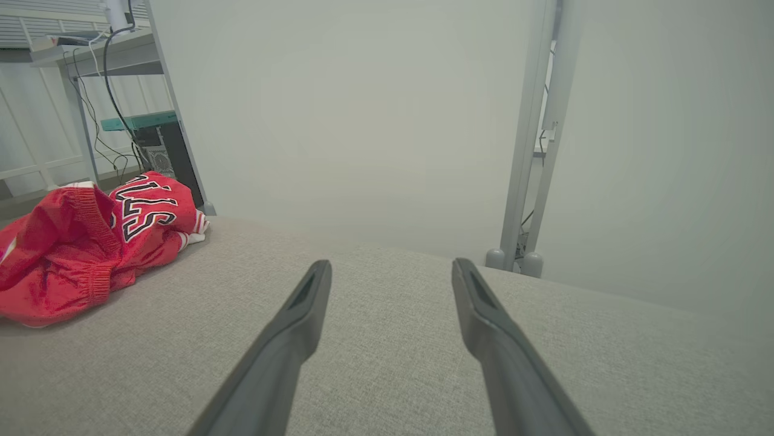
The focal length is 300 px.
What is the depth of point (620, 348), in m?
0.23
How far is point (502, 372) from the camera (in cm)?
6.7
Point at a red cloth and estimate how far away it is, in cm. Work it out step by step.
Location: (92, 237)
Endpoints: (56, 190), (117, 289)
Size in pixels = √((117 - 56)² + (289 - 190)²) = 116 px
Real size ≈ 11.7 cm
Depth = focal length × real size / size in pixels = 300 × 11.7 / 116 = 30.3 cm
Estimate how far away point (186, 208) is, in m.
0.40
